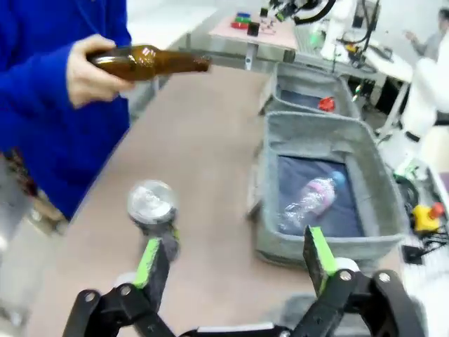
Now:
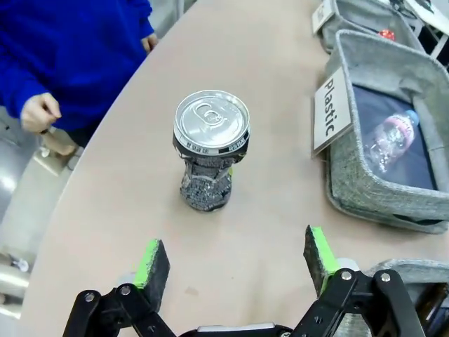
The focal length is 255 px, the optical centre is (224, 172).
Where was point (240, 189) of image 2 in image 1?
[187, 248]
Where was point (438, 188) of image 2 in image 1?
[364, 234]
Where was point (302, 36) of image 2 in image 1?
[249, 115]
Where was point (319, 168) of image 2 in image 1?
[249, 228]
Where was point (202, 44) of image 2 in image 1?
[164, 132]
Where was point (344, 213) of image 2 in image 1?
[270, 263]
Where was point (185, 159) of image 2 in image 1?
[139, 227]
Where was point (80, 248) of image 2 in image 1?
[71, 287]
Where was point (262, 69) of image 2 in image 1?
[210, 152]
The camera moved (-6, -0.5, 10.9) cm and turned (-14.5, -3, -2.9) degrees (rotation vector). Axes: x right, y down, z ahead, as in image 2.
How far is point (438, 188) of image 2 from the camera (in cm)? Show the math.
In image 1: (364, 234)
Lens distortion: too large to triangulate
Depth ~ 29.0 cm
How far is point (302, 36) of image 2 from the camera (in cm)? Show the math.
In image 1: (249, 115)
Lens distortion: too large to triangulate
Depth ~ 47.9 cm
